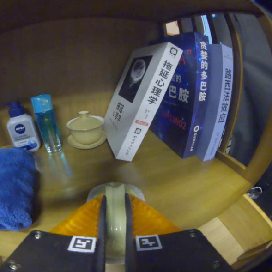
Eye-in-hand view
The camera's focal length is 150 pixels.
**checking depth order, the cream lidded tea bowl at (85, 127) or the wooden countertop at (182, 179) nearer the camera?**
wooden countertop

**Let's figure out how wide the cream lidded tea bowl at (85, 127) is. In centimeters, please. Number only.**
7.0

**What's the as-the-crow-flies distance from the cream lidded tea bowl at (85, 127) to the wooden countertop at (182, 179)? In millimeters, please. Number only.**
207

